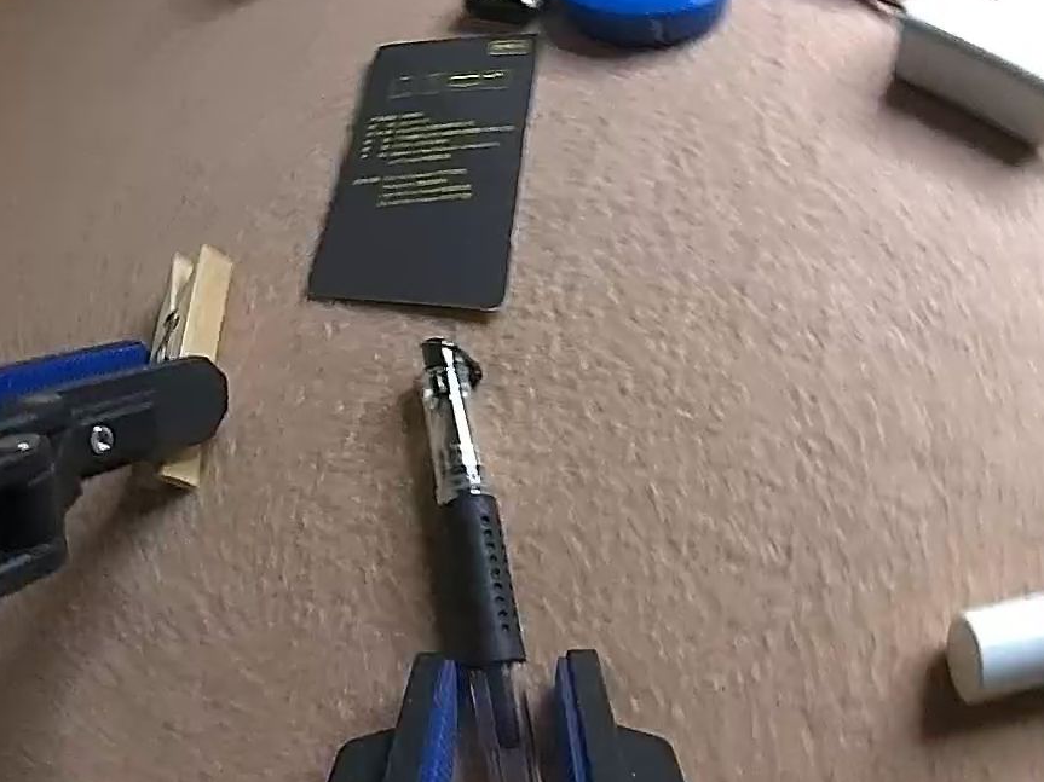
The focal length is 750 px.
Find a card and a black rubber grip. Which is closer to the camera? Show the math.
Card: at (428, 177), depth ~ 17.6 cm
Black rubber grip: at (476, 537), depth ~ 13.2 cm
Depths: 13.2 < 17.6
Closer to the camera: black rubber grip
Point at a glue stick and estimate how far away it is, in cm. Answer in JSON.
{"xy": [1033, 639], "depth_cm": 9.9}
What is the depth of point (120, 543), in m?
0.158
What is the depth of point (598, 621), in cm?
13.2
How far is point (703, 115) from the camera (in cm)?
16.6
